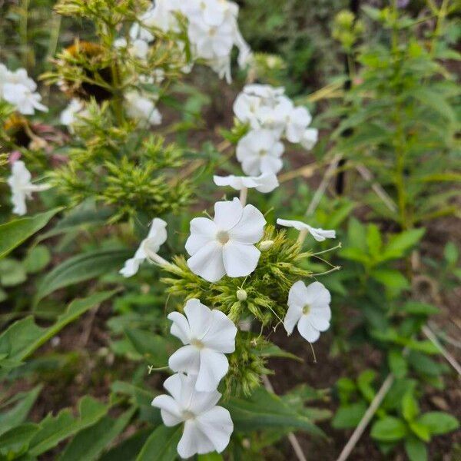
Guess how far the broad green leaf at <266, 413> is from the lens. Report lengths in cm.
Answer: 27.7 centimetres.
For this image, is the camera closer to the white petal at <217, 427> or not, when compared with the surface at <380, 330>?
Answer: Yes.
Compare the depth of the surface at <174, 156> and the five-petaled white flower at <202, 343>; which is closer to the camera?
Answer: The five-petaled white flower at <202, 343>.
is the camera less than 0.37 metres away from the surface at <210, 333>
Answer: Yes.
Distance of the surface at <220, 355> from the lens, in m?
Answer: 0.225 metres.
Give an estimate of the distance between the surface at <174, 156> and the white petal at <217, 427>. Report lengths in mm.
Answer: 126 millimetres.
